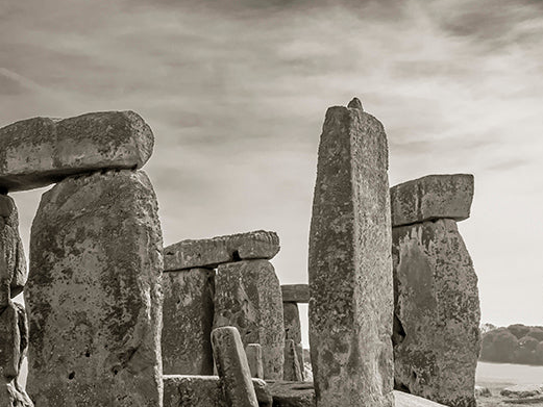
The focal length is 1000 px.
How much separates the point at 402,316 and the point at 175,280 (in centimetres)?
601

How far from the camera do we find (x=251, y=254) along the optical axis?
22.7 metres

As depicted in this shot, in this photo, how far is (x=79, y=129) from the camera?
1364cm

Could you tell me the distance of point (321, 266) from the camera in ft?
44.5

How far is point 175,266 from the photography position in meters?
23.1

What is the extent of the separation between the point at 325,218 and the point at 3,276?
180 inches

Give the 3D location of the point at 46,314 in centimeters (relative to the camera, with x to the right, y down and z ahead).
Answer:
(-308, 152, 1336)

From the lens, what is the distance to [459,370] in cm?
1923

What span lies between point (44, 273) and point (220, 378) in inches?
128

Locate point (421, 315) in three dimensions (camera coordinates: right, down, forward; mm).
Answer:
(2763, 2162, 19554)

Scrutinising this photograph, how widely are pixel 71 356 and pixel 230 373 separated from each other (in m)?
2.47

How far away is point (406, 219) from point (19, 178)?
884 centimetres

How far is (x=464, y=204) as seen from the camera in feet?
66.4

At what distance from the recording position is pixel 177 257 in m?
23.0

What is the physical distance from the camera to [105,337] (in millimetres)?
12973

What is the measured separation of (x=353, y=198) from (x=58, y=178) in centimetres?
409

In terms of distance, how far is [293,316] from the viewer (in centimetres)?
2809

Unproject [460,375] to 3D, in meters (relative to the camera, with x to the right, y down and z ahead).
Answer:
(3.43, 3.23, 19.21)
